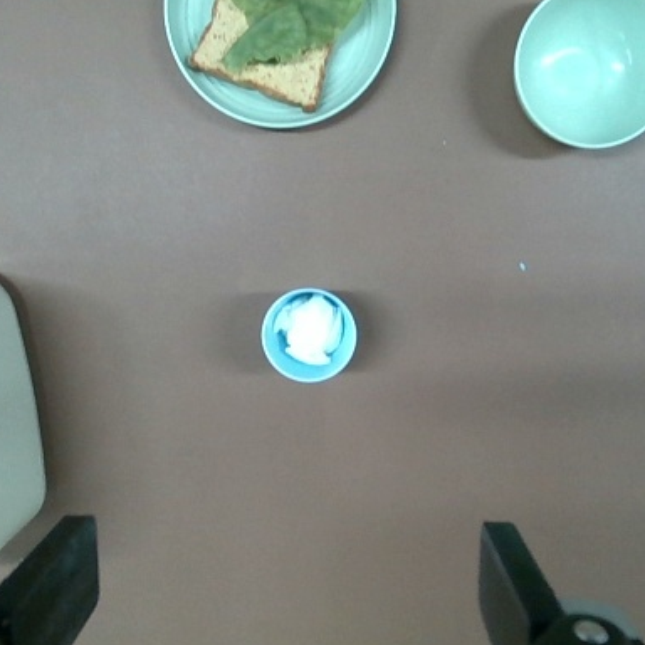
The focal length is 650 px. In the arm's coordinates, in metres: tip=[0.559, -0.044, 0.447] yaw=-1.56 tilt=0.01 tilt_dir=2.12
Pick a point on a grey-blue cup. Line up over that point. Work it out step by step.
Grey-blue cup: at (309, 333)
Where the gripper would land: (324, 337)
Gap right in the image ~ -0.013 m
Gap up in the image ~ 0.004 m
Image right, in the arm's axes = (cos(yaw), sin(yaw)) = (cos(-1.56), sin(-1.56)) = (0.011, -1.000)
Image up, in the arm's axes = (-sin(yaw), cos(yaw)) = (1.000, 0.011)
Move = gap right * image right + gap up * image up = -0.013 * (0.011, -1.000) + 0.004 * (1.000, 0.011) = (0.004, 0.013) m
Goal = tip + move = (0.559, -0.044) + (0.004, 0.013) = (0.563, -0.031) m
Length of the move = sqrt(0.004**2 + 0.013**2) = 0.014 m
Already lined up (within 0.02 m)? 0.014 < 0.02, so yes
